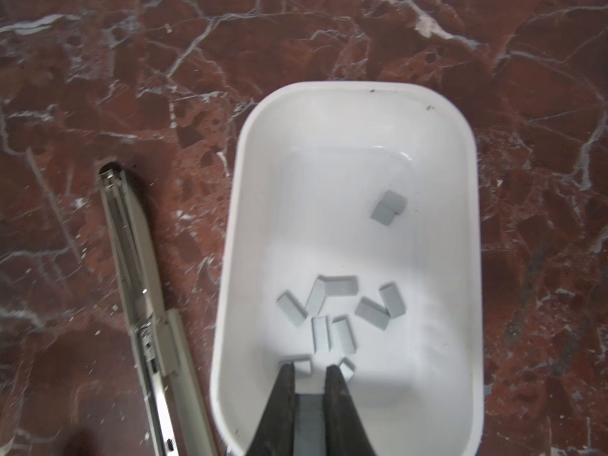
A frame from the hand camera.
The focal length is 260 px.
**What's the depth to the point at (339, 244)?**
I'd estimate 9.0 inches.

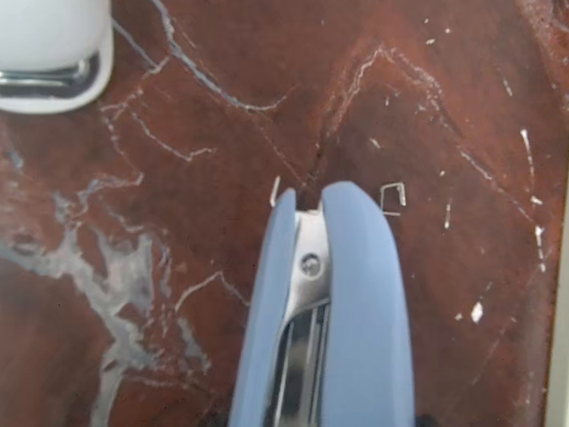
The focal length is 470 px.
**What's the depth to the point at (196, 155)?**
I'd estimate 4.3 inches.

